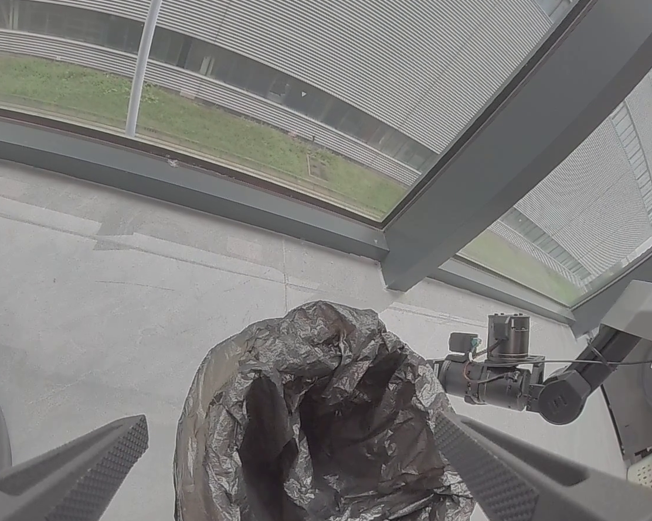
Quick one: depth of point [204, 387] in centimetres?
about 18.5 cm

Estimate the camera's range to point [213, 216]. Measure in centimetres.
about 56.8 cm

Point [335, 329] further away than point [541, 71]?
no

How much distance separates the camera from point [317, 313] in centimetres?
about 23.6 cm

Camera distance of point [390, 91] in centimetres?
about 51.9 cm

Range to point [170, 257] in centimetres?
about 46.7 cm

